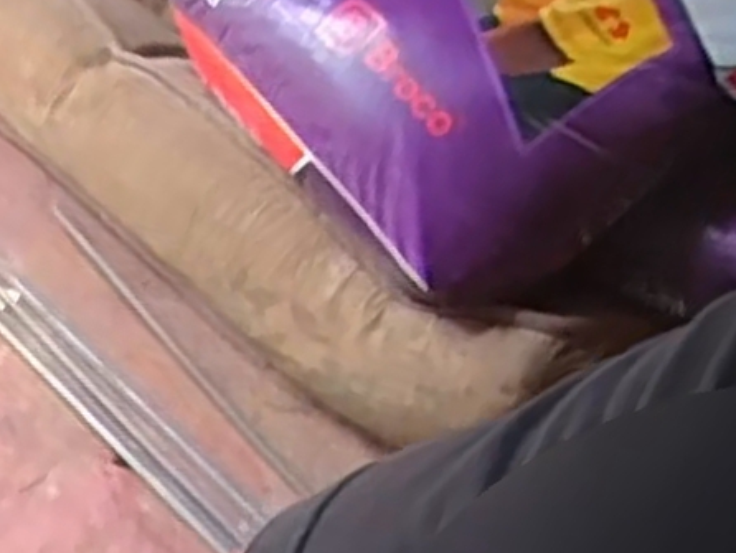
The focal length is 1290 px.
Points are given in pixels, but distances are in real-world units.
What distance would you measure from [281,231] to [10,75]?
312 millimetres

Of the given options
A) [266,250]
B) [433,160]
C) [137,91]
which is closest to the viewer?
[433,160]

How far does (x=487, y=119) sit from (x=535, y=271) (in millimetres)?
123

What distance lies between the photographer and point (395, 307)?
2.909 feet

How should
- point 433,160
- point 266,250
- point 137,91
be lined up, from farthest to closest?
point 137,91, point 266,250, point 433,160

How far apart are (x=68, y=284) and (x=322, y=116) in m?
0.275

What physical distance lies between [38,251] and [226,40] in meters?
0.245

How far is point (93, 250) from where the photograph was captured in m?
1.052

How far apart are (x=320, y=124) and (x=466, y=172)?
4.89 inches

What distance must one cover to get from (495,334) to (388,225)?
0.104m

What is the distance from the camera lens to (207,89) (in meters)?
1.016

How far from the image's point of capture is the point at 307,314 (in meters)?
0.922

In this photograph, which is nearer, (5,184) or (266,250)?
(266,250)

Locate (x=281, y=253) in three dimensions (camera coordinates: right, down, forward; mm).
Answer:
(-63, -17, 937)

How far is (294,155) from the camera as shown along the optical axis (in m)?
0.928

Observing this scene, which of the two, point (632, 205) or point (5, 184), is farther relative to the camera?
point (5, 184)

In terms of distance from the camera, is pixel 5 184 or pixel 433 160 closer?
pixel 433 160

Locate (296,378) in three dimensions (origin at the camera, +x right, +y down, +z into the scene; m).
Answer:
(-0.052, 0.074, 0.935)

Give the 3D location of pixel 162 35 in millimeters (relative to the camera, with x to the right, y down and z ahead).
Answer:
(-182, -214, 1143)

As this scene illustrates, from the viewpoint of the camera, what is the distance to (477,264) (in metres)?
0.887

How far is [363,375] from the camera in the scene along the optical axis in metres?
0.899

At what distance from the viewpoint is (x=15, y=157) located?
44.23 inches

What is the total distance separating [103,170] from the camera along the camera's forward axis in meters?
1.021
